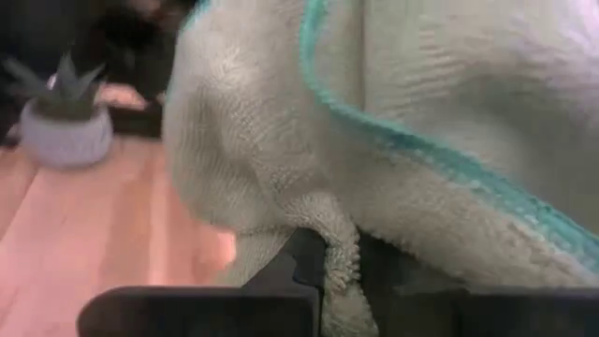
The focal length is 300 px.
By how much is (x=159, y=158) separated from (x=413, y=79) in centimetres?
45.0

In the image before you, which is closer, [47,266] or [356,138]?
[356,138]

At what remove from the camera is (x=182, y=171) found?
0.104 metres

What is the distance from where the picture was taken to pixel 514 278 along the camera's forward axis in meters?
0.067

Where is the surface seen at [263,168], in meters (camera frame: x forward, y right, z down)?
(0.090, -0.011, 0.000)

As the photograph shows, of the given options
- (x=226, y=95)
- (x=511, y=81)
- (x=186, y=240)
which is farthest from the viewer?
(x=186, y=240)

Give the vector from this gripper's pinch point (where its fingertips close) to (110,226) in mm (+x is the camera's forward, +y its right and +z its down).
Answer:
(225, -221, 44)

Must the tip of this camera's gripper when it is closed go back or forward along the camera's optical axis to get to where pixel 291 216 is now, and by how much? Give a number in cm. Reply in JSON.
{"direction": "back", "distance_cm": 2.1}

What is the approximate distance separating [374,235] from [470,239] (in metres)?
0.022

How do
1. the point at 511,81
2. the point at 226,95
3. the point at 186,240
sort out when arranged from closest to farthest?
the point at 511,81 → the point at 226,95 → the point at 186,240

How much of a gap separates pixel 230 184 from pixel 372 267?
55mm

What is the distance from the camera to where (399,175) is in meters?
0.074

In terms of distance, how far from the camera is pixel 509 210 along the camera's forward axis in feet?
0.220

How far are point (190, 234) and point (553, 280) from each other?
354mm

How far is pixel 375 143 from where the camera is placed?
75mm

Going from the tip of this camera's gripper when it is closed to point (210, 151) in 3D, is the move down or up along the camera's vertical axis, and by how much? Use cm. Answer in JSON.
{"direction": "up", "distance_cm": 2.5}

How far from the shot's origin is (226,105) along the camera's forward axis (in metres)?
0.096

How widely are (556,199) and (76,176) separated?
457mm

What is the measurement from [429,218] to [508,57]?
38 millimetres

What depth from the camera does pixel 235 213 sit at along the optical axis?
0.332ft

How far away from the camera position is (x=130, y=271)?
30.0 cm

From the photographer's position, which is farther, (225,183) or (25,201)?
(25,201)

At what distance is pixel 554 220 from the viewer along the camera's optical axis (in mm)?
65

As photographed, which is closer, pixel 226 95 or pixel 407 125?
pixel 407 125

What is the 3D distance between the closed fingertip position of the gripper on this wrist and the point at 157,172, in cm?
38.3

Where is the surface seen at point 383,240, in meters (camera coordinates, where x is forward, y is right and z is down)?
(0.078, 0.022, 0.018)

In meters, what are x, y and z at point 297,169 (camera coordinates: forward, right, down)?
(0.088, -0.001, 0.000)
